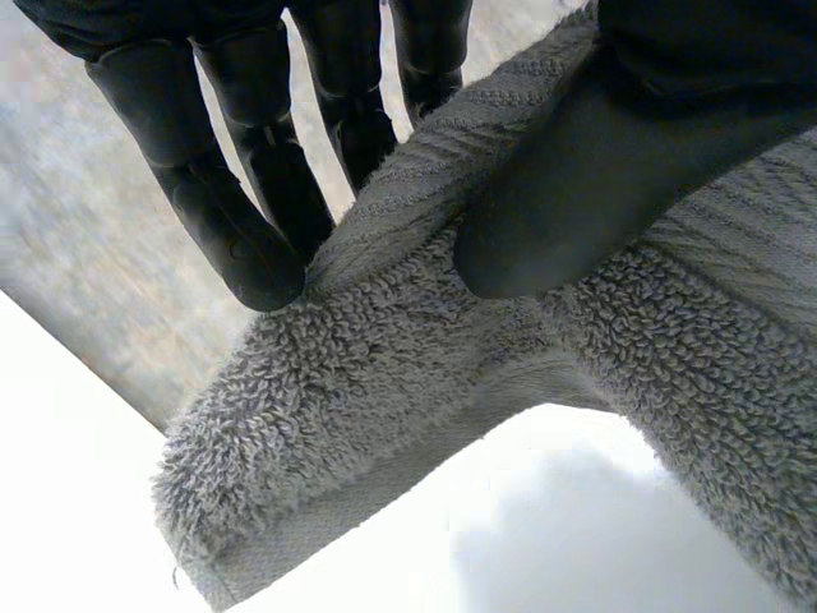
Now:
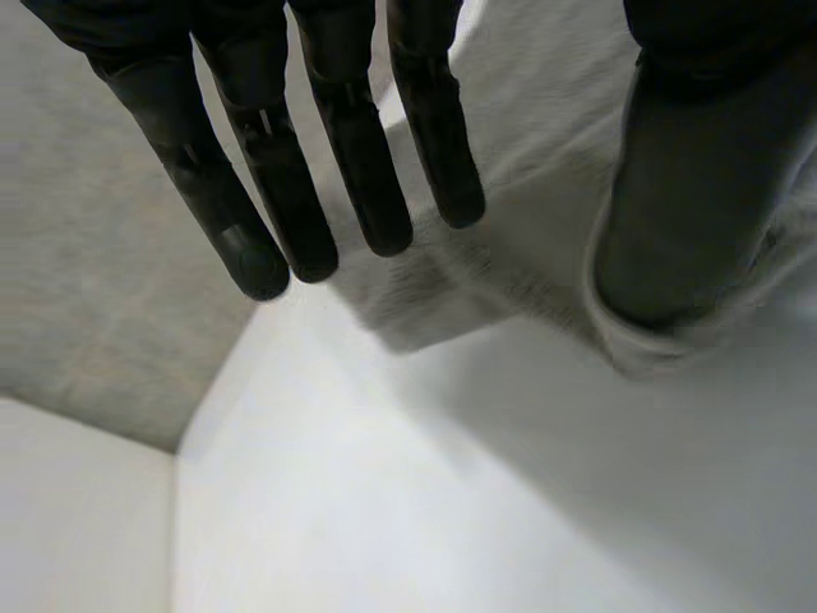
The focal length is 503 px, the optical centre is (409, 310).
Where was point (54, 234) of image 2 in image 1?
[174, 218]
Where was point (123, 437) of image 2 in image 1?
[156, 426]
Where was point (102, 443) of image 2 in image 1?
[135, 429]
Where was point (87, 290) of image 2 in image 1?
[181, 279]
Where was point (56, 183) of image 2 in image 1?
hidden
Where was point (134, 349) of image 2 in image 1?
[200, 348]
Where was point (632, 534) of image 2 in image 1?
out of view
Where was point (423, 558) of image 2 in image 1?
out of view
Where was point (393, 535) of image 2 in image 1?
out of view
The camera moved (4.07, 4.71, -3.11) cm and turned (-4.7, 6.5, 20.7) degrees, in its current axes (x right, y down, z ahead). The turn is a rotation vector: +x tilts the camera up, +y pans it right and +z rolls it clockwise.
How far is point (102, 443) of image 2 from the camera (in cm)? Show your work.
Match in image 1: (135, 429)
Lens distortion: small
Corrected for the turn = (135, 429) rotated by (4.7, -6.5, -20.7) degrees = (122, 496)
Parallax in y = 496 - 443 = 53 px
Pixels from centre = 496 - 310 = 186 px
Depth = (focal length × move down - pixels from centre × move ahead) / parallax = (503 × 4.71 - 186 × (-3.11)) / 53 = (2369.13 - (-578.46)) / 53 = 2947.59 / 53 = 55.6 cm
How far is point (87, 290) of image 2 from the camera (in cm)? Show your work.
Match in image 1: (181, 279)
Lens distortion: small
Corrected for the turn = (181, 279) rotated by (4.7, -6.5, -20.7) degrees = (105, 334)
Parallax in y = 334 - 290 = 44 px
Pixels from centre = 334 - 310 = 24 px
Depth = (focal length × move down - pixels from centre × move ahead) / parallax = (503 × 4.71 - 24 × (-3.11)) / 44 = (2369.13 - (-74.64)) / 44 = 2443.77 / 44 = 55.5 cm
